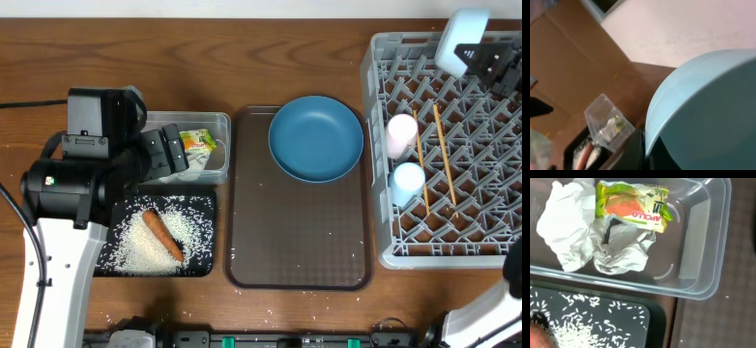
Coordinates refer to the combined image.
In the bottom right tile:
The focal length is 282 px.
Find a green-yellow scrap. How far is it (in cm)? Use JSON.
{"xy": [631, 204], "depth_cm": 30.2}
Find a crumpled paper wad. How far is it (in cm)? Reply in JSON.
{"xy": [569, 228], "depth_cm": 30.1}
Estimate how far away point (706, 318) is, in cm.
36.2
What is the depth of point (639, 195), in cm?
30.0
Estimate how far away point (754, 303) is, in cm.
37.8
